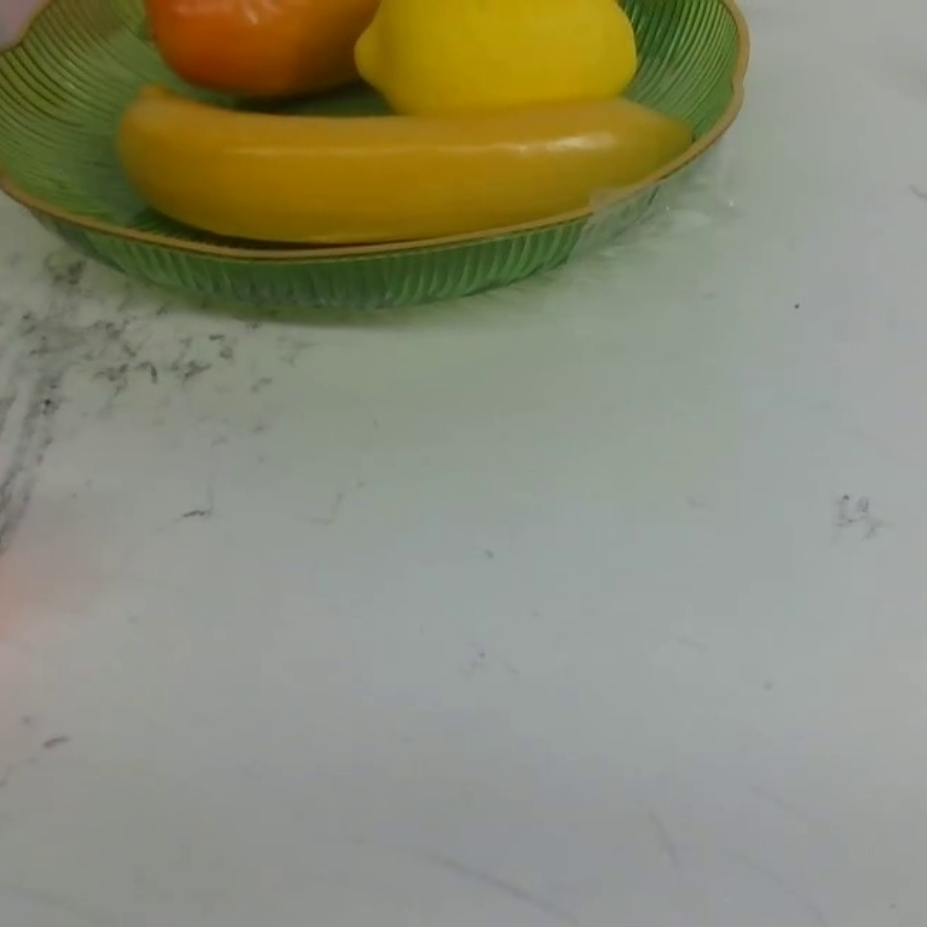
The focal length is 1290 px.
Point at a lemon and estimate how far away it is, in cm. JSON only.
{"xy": [455, 54], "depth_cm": 37.4}
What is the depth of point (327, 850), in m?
0.247
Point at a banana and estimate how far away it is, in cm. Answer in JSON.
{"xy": [258, 176], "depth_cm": 37.5}
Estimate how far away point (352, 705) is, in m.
0.272
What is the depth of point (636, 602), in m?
0.293
